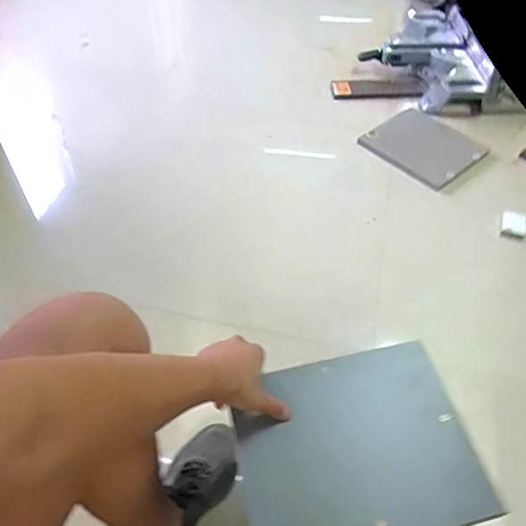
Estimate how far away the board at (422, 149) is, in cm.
149.7
